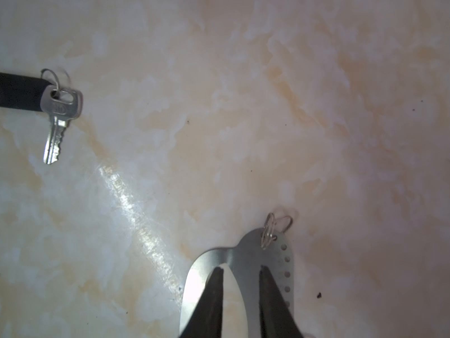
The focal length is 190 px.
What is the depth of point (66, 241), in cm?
13.8
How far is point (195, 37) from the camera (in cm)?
14.3
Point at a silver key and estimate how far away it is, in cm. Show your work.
Position in the image: (62, 108)
Opposite edges: (46, 163), (64, 88)
Size in pixels = √((64 − 46)² + (163 − 88)²) = 77 px
True size ≈ 5.3 cm
Distance from the camera = focal length × true size ÷ size in pixels = 190 × 5.3 ÷ 77 = 13.1 cm
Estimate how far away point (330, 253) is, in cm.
14.5
